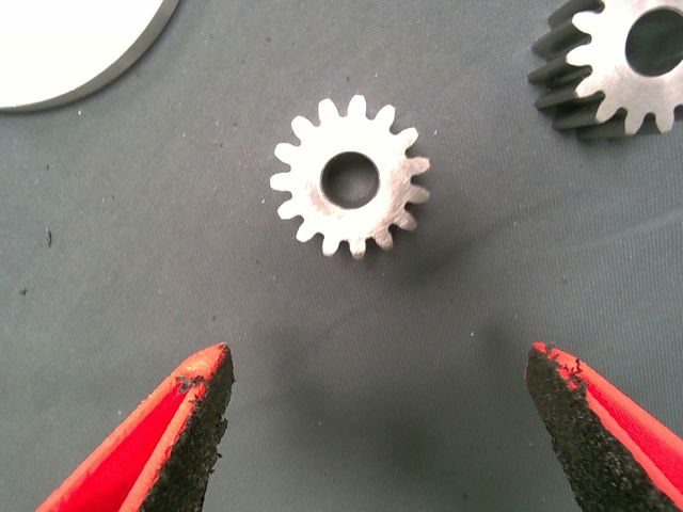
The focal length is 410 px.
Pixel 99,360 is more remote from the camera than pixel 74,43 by 3 cm.
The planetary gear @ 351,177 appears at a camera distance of 13 cm.
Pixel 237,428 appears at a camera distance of 15 cm.
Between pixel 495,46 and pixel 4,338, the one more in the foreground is pixel 495,46.
